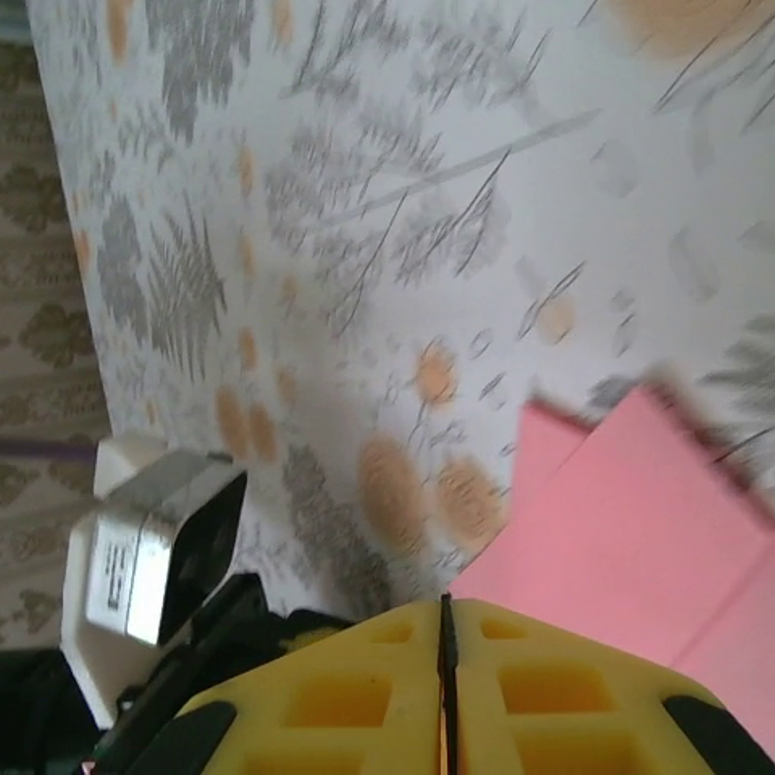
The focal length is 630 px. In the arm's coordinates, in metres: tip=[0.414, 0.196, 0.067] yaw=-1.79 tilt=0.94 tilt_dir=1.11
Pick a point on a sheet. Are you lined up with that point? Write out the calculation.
Sheet: at (693, 549)
Going straight down, the gripper lands at: (665, 520)
Error right in the picture ≈ 0.006 m
Error up in the picture ≈ -0.004 m
Picture right, in the arm's axes = (cos(yaw), sin(yaw)) = (cos(-1.79), sin(-1.79)) = (-0.217, -0.976)
Picture up, in the arm's axes = (-sin(yaw), cos(yaw)) = (0.976, -0.217)
Move = error right * picture right + error up * picture up = 0.006 * (-0.217, -0.976) + (-0.004) * (0.976, -0.217) = (-0.005, -0.005) m
New position = tip + move = (0.414, 0.196) + (-0.005, -0.005) = (0.409, 0.191) m
Length of the move = sqrt((-0.005)^2 + (-0.005)^2) = 0.007 m
Lined up (within 0.02 m)? 0.007 < 0.02, so yes
